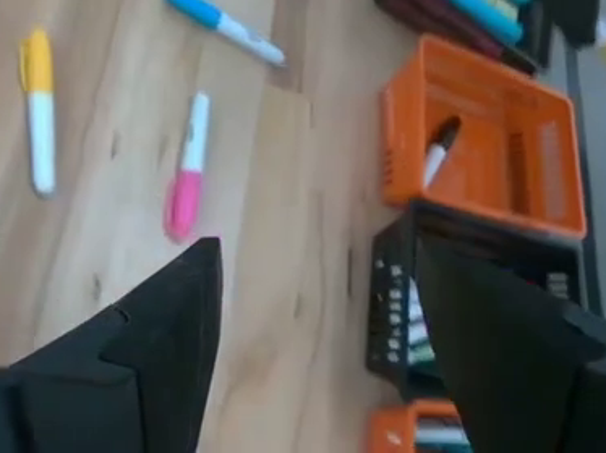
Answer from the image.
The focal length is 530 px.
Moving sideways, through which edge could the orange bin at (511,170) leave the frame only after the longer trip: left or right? Left
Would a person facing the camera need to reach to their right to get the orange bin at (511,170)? No
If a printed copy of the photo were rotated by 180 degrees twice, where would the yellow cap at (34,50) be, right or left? Left
